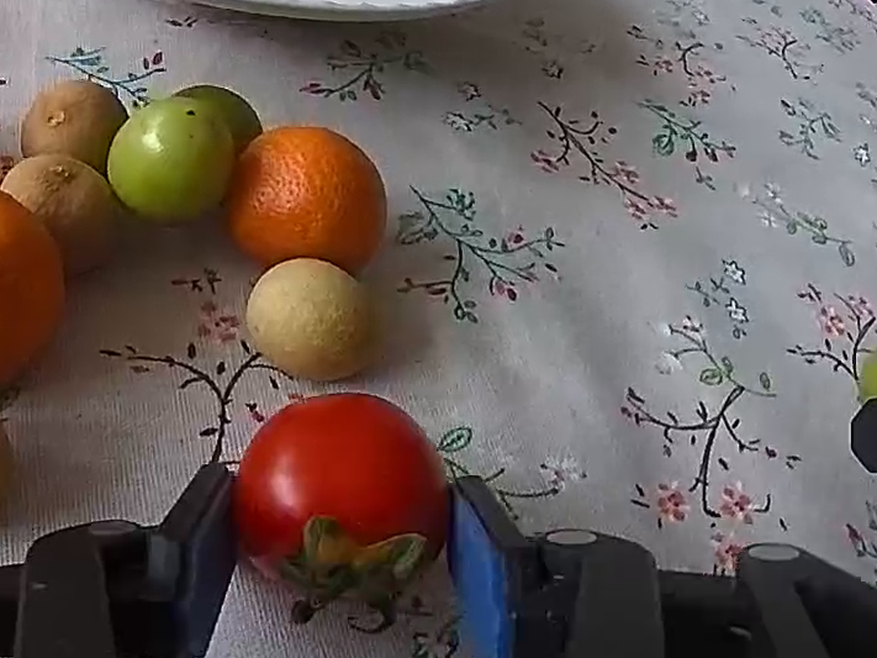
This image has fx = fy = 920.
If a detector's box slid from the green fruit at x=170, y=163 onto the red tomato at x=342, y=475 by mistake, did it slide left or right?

Right

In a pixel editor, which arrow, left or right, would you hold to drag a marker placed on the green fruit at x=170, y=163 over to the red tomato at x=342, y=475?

Right

